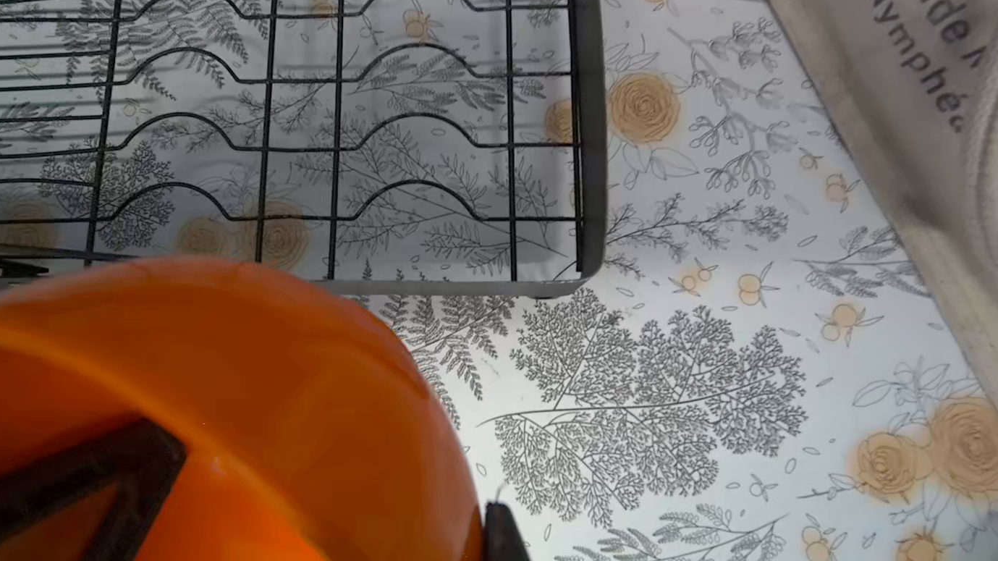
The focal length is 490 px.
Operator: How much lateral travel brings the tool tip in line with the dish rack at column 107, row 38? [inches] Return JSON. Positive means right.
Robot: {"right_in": -8.5}
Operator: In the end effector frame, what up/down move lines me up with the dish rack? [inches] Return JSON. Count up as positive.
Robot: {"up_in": 2.6}
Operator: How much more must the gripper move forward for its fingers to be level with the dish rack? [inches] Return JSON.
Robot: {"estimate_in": 10.2}
